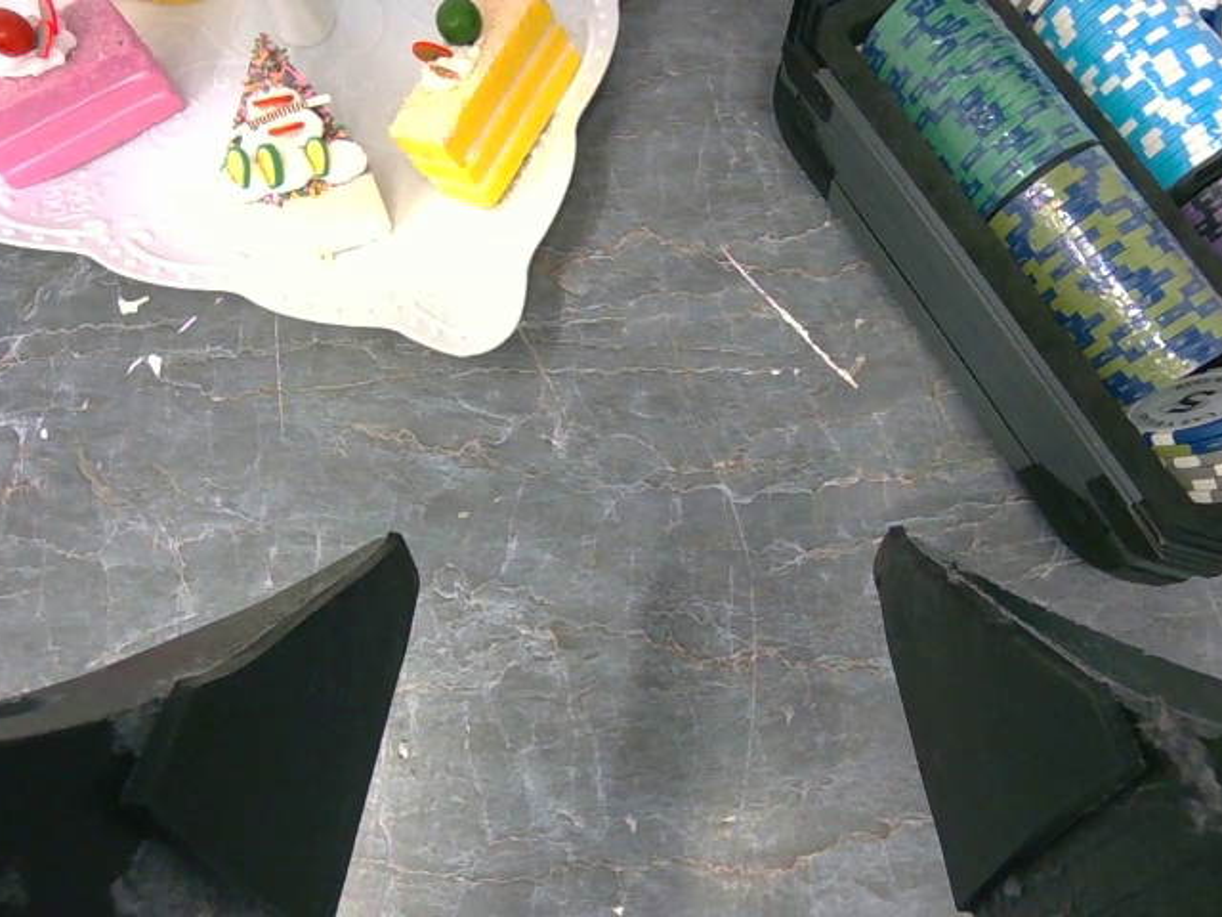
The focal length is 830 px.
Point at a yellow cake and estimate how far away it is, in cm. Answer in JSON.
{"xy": [474, 115], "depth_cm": 26.2}
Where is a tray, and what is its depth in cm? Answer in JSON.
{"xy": [130, 211], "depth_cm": 28.9}
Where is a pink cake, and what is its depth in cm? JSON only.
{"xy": [41, 123], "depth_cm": 27.7}
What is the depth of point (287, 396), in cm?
28.1
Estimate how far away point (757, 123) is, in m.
0.307
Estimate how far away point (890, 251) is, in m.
0.270
